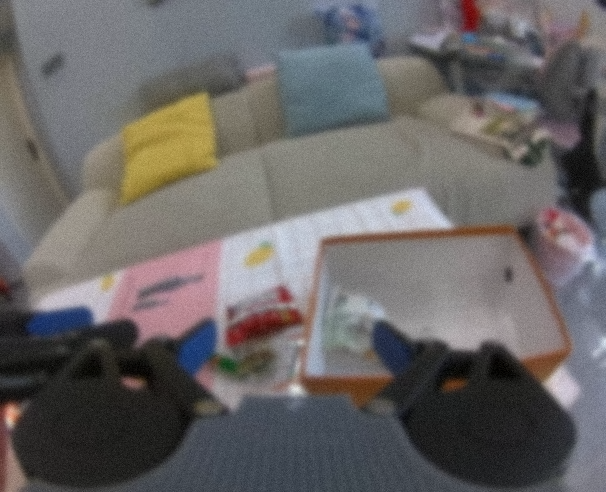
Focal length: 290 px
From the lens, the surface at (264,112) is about 1164mm away.
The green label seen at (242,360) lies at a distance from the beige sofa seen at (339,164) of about 627mm.
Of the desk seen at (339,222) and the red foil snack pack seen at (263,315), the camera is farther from the desk.
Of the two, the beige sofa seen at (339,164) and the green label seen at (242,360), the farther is the beige sofa.
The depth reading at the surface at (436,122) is 1037mm.
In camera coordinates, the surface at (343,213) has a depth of 646mm.
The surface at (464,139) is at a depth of 887mm.
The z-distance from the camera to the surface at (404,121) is 1027mm.
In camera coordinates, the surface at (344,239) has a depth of 399mm.
